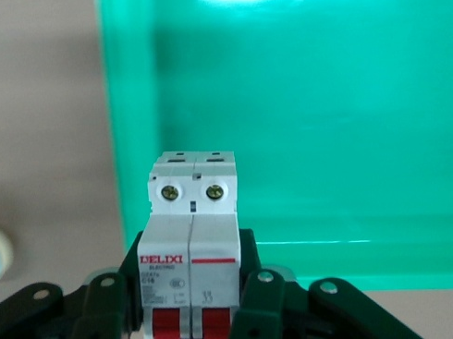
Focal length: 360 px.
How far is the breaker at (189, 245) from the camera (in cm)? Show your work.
True size ≈ 3.6 cm
Edge pixels: (139, 245), (239, 245)
Size in pixels = 239 - 139 = 100 px
Distance = focal length · true size / size in pixels = 360 · 3.6 / 100 = 13.0 cm
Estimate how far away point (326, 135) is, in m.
0.270
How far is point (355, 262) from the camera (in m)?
0.281
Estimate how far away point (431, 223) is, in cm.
29.1
